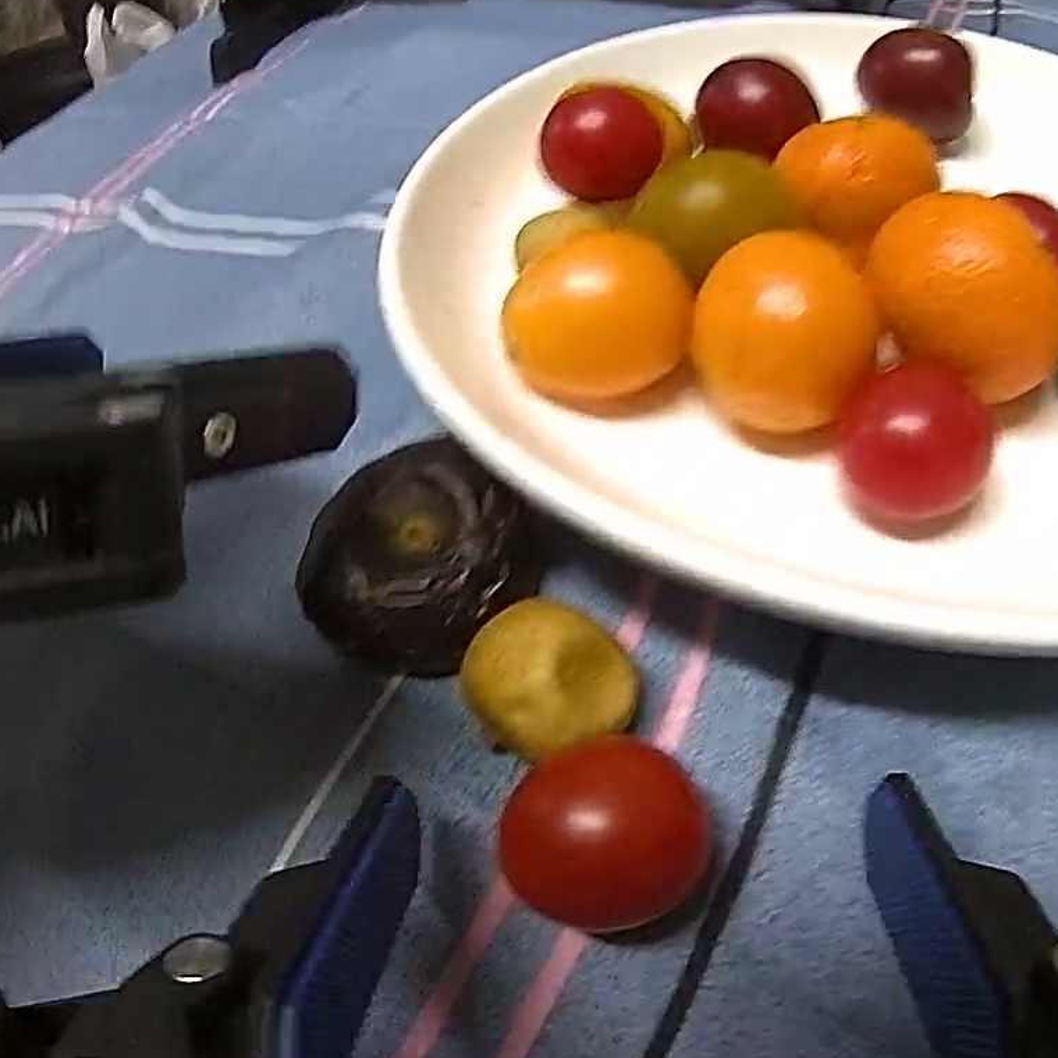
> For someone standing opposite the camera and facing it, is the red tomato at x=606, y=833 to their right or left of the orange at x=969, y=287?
right
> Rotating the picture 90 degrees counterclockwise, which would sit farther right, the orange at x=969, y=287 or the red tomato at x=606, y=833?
the red tomato
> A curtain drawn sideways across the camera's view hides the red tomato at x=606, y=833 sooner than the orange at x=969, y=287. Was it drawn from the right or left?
left
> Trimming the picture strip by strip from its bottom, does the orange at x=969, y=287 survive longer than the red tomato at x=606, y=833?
yes
